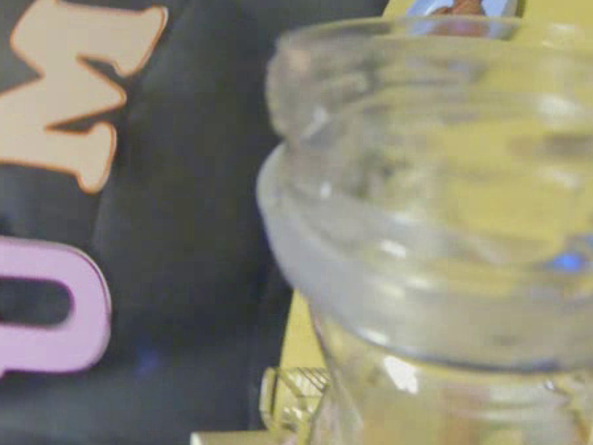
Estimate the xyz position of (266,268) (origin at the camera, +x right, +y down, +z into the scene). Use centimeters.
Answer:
(-5.6, 9.2, 77.9)

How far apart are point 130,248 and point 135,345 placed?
0.639 ft

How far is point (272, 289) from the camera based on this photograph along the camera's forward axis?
2.579 ft

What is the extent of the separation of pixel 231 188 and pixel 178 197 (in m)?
0.09

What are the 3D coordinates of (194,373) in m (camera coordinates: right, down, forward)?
(-0.211, 0.306, 0.767)

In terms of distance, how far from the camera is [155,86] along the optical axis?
688 mm

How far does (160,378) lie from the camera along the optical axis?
751 mm

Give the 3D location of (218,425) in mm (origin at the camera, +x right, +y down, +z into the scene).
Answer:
(-191, 447, 787)

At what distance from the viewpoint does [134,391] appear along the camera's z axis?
2.421ft

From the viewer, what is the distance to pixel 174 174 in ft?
2.36

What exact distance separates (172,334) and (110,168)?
0.35m

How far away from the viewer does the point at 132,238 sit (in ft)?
2.35

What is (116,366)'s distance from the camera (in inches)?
28.60

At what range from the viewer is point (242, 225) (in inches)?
29.83

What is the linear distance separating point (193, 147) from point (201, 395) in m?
0.51

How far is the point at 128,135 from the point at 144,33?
8.15 inches

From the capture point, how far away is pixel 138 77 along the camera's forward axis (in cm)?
67.7

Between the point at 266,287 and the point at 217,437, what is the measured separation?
1.158ft
